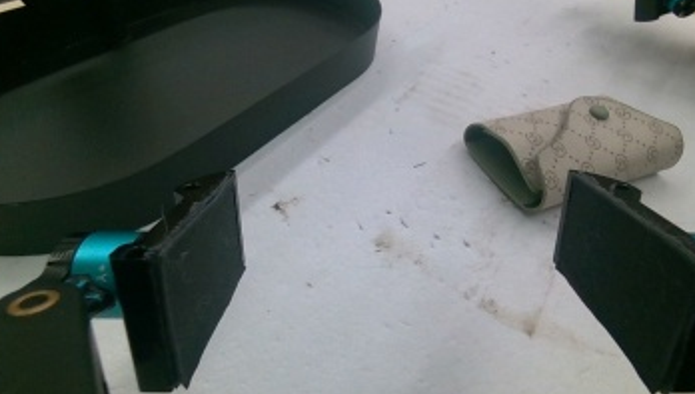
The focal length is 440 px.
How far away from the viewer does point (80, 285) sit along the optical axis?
0.075 m

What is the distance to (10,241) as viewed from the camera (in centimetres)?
16.6

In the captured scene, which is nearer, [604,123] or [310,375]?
[310,375]

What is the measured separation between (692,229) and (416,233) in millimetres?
153

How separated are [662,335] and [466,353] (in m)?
0.098

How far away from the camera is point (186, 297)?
7.8 cm

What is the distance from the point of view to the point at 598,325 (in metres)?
0.177

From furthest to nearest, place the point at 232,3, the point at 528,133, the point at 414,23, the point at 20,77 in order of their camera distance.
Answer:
1. the point at 414,23
2. the point at 232,3
3. the point at 20,77
4. the point at 528,133

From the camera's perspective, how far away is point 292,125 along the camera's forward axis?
249mm

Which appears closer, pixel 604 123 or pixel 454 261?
pixel 454 261

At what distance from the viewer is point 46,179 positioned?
7.91 inches

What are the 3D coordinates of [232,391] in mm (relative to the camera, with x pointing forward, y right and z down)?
(145, -38, 64)

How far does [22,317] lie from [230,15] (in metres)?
0.314

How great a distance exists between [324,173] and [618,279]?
0.158 meters

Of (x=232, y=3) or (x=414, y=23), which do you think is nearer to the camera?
(x=232, y=3)

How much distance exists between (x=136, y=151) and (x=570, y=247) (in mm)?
201

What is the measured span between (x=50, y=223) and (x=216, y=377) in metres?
0.085

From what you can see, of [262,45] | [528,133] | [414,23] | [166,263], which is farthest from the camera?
[414,23]

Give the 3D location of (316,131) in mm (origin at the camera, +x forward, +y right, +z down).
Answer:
(249, -17, -38)

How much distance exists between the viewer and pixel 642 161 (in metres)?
0.227

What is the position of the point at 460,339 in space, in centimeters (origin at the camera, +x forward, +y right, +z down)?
(16.6, 4.4, 5.5)

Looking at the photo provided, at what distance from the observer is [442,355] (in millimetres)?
161

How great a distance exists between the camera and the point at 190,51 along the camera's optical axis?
29.0cm
